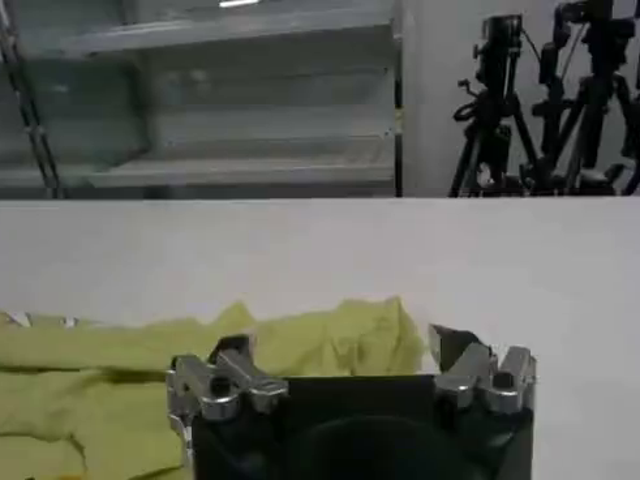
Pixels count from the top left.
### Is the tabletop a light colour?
Yes, it's whitish.

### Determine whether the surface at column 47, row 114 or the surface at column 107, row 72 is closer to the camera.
surface at column 47, row 114

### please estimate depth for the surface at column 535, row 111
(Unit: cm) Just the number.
106.0

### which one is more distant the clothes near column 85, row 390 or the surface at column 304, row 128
surface at column 304, row 128

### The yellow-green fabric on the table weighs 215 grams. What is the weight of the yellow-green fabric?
215 grams.

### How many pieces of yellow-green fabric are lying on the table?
There is one piece of yellow-green fabric.

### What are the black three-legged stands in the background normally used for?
Holding cameras or other equipment steady.

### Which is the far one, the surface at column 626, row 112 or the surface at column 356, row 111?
surface at column 356, row 111

